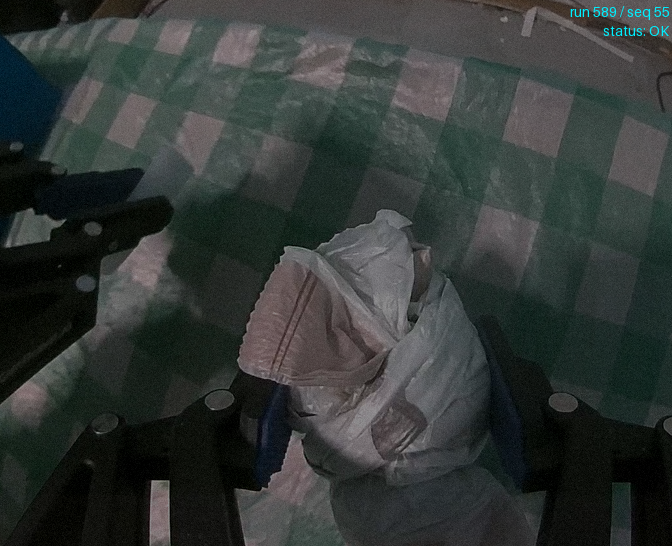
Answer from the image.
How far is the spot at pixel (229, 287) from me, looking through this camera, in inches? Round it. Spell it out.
eight inches

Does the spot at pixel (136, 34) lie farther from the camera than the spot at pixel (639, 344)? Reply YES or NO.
YES

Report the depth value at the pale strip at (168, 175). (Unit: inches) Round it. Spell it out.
seven inches

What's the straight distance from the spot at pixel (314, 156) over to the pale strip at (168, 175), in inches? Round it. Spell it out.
three inches

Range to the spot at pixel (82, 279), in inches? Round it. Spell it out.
four inches

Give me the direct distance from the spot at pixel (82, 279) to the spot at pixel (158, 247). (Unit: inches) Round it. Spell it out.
four inches

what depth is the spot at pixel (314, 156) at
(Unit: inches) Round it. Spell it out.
eight inches

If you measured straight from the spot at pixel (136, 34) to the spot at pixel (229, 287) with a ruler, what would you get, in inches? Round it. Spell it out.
eight inches

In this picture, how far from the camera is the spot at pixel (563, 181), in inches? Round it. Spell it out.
seven inches

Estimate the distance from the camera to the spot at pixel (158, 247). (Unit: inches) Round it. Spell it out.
eight inches

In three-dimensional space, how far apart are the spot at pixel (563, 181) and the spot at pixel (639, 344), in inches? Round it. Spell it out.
four inches

